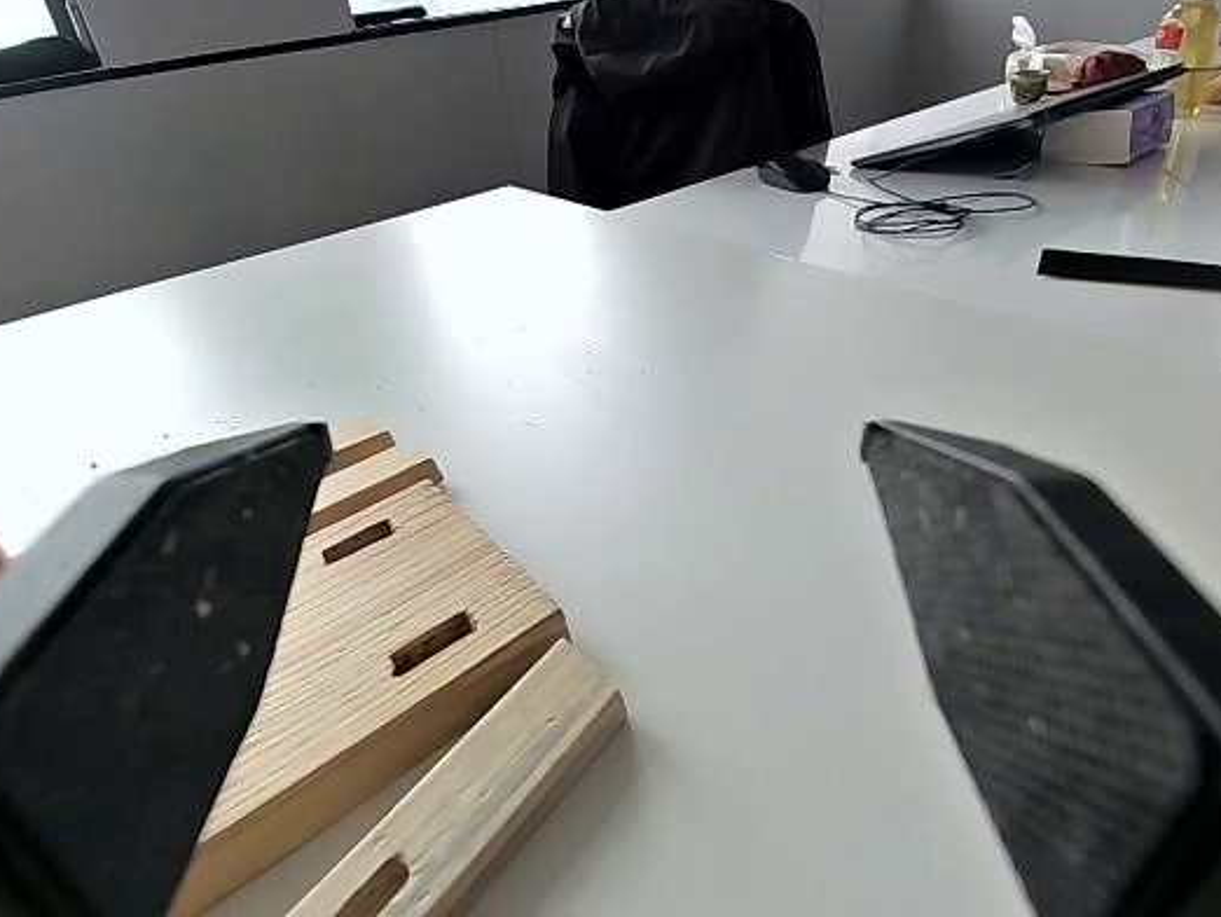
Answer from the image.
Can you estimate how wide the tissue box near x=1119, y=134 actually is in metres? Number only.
0.063
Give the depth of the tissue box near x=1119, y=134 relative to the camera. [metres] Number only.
0.792
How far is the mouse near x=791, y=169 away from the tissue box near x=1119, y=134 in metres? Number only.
0.354
